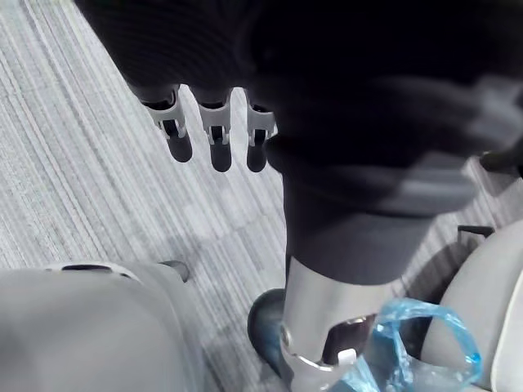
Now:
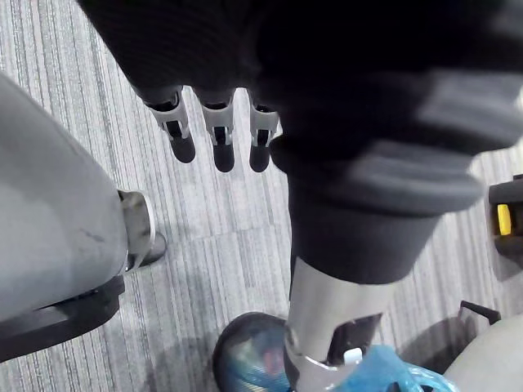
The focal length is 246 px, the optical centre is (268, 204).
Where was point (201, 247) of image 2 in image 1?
[212, 251]
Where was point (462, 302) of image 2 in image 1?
[459, 227]
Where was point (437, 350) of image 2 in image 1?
[444, 274]
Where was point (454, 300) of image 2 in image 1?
[451, 228]
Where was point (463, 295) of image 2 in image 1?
[459, 220]
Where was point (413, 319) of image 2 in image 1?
[415, 256]
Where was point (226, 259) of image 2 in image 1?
[235, 254]
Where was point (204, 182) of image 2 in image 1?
[199, 199]
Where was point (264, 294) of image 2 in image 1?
[274, 272]
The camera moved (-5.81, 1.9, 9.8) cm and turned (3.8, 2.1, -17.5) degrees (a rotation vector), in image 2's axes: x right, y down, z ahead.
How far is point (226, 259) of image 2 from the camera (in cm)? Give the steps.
Match in image 1: (235, 254)
Lens distortion: small
With the camera's turn undone = (235, 254) rotated by (-3.8, -2.1, 17.5) degrees = (209, 257)
Parallax in x = 209 - 226 = -17 px
Pixels from centre = 209 - 268 = -59 px
Depth = (focal length · move right - pixels from centre · move ahead) / parallax = (246 · (-5.81) - (-59) · 9.8) / (-17) = (-1429.26 - (-578.2)) / (-17) = -851.06 / (-17) = 50.1 cm
